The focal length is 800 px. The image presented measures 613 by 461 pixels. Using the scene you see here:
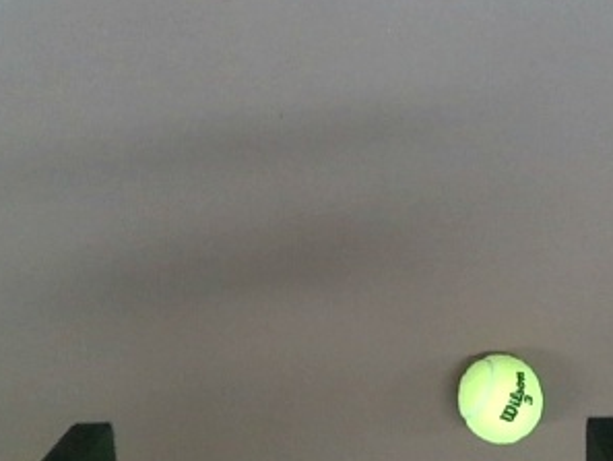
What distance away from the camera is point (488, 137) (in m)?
0.626

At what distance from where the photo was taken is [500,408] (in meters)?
0.631

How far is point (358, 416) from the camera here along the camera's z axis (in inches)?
28.29

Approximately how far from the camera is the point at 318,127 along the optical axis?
25.36 inches

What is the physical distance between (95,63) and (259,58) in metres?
0.133

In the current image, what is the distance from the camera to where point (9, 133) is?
68.6 cm

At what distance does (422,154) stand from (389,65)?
7.6 centimetres

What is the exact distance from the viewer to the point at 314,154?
65.2cm

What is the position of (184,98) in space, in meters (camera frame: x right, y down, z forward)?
(-0.097, -0.107, 0.654)

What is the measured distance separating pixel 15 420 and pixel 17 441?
0.067 feet

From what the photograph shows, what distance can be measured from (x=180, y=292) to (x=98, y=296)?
7.2cm

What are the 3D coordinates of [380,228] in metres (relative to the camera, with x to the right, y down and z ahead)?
(0.062, -0.002, 0.663)

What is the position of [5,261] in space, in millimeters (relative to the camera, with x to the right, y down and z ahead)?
(-254, 24, 722)

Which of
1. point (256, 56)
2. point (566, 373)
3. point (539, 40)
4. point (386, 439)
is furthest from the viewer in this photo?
point (386, 439)

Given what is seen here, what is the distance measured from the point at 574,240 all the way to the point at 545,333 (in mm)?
85

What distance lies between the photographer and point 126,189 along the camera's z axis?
685mm

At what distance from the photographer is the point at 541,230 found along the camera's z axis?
2.108 ft

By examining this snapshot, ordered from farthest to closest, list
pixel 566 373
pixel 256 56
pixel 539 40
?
pixel 566 373 > pixel 256 56 > pixel 539 40

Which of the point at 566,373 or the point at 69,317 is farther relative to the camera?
the point at 69,317

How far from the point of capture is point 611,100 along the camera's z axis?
602mm

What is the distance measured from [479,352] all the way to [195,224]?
10.38 inches

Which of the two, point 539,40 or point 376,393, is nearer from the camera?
point 539,40

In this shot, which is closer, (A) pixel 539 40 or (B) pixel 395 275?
(A) pixel 539 40
